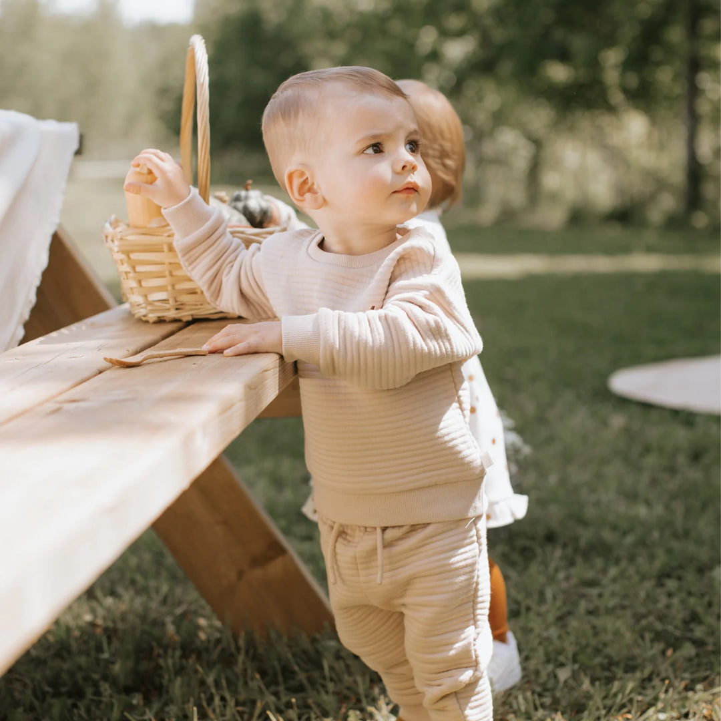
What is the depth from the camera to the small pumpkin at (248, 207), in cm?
172.3
